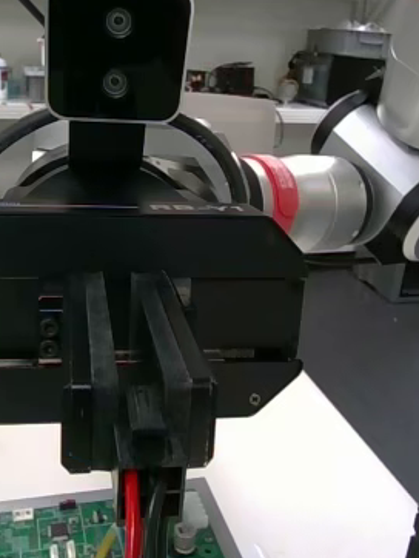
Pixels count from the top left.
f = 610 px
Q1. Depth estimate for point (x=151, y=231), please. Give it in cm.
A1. about 15.8 cm

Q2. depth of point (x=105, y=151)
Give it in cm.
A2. about 20.3 cm

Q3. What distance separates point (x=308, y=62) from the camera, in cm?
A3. about 295.0 cm

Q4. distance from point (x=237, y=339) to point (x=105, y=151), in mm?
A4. about 80 mm

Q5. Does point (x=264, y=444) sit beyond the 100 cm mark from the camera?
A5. no

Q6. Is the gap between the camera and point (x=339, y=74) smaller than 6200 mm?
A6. yes

